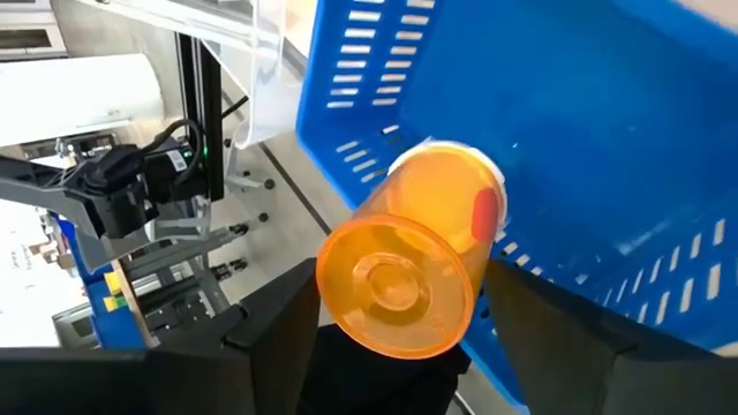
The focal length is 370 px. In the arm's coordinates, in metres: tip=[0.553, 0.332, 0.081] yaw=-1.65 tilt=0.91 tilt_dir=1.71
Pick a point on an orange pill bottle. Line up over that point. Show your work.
Orange pill bottle: pixel (411, 277)
Where the gripper would land: (404, 272)
Error right in the picture ≈ 0.010 m
Error up in the picture ≈ 0.010 m
Picture right, in the arm's axes = (cos(yaw), sin(yaw)) = (cos(-1.65), sin(-1.65)) = (-0.079, -0.997)
Picture up, in the arm's axes = (-sin(yaw), cos(yaw)) = (0.997, -0.079)
Move = error right * picture right + error up * picture up = 0.010 * (-0.079, -0.997) + 0.010 * (0.997, -0.079) = (0.009, -0.011) m
Target = tip + move = (0.553, 0.332) + (0.009, -0.011) = (0.562, 0.321) m
Length of the move = sqrt(0.009^2 + (-0.011)^2) = 0.014 m
Lined up already (within 0.02 m)? 0.014 < 0.02, so yes
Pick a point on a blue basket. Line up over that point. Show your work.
Blue basket: pixel (600, 137)
Where the gripper would land: (404, 272)
Error right in the picture ≈ 0.012 m
Error up in the picture ≈ 0.026 m
Picture right, in the arm's axes = (cos(yaw), sin(yaw)) = (cos(-1.65), sin(-1.65)) = (-0.079, -0.997)
Picture up, in the arm's axes = (-sin(yaw), cos(yaw)) = (0.997, -0.079)
Move = error right * picture right + error up * picture up = 0.012 * (-0.079, -0.997) + 0.026 * (0.997, -0.079) = (0.025, -0.014) m
Target = tip + move = (0.553, 0.332) + (0.025, -0.014) = (0.578, 0.318) m
Length of the move = sqrt(0.025^2 + (-0.014)^2) = 0.029 m
Lined up already (within 0.02 m)? 0.029 >= 0.02, so no
